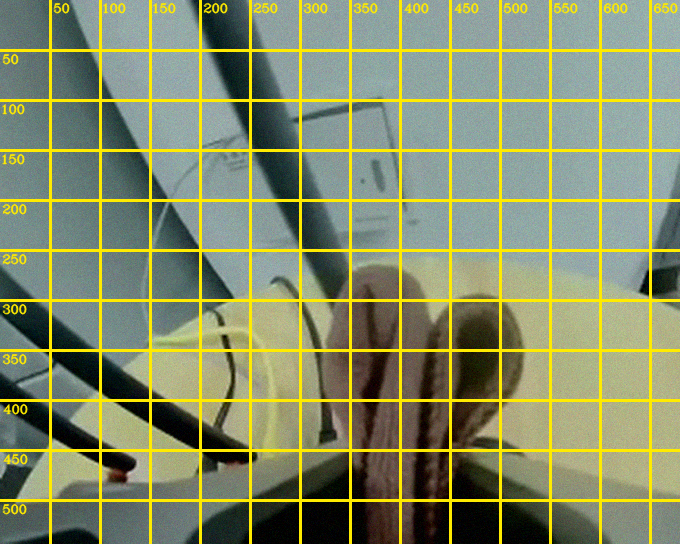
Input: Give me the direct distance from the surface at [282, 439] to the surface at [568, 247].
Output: Estimated: 59.0 cm.
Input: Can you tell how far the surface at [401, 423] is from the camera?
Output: About 7.8 cm from the camera.
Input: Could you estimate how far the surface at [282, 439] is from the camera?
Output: 18.5 cm or so.
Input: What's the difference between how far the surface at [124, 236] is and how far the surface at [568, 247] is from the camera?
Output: Approximately 9.7 cm.
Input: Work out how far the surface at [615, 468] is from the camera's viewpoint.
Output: Estimated at 11.0 cm.
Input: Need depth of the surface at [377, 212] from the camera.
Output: It's roughly 50.1 cm from the lens.
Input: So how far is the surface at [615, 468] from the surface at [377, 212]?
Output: 44.0 cm or so.
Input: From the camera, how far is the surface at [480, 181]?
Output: It's 47.2 cm away.
